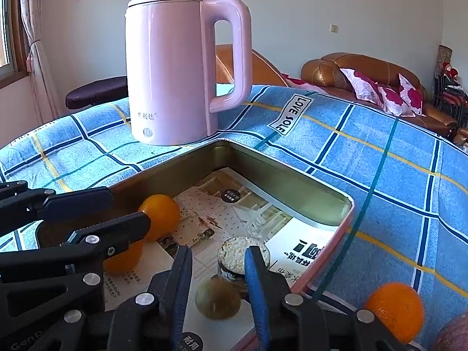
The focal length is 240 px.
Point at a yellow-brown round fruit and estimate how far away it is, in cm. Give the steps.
Position in the image: (161, 209)
Opposite edges: (156, 194), (164, 235)
Size in the image = √((164 - 156)² + (235 - 194)²) = 42 px
True size ≈ 3.3 cm
Distance = focal length × true size / size in the image = 240 × 3.3 / 42 = 18.9 cm
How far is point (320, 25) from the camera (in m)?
1.924
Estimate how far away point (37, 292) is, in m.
0.065
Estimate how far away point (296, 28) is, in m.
1.930
